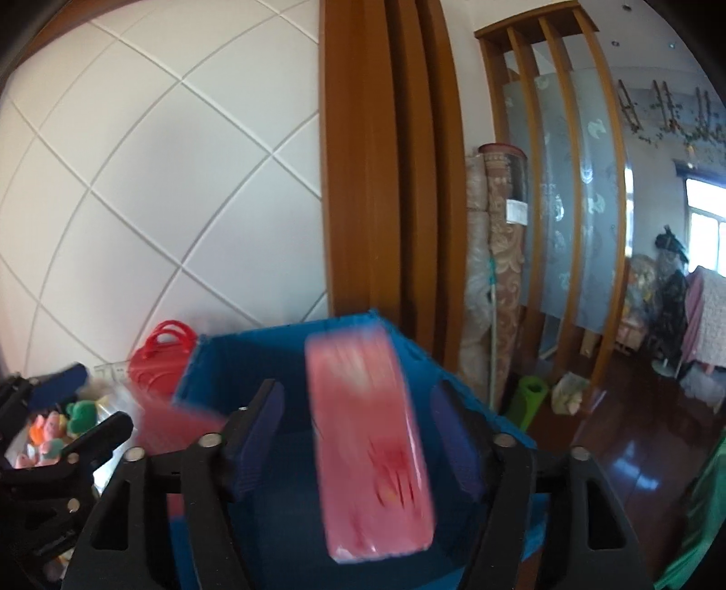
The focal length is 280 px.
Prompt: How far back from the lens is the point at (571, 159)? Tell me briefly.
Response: Roughly 31.2 inches from the viewpoint.

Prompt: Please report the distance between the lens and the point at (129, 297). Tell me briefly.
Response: Roughly 24.7 inches.

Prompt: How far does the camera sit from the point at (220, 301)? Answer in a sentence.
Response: It's 30.1 inches away.

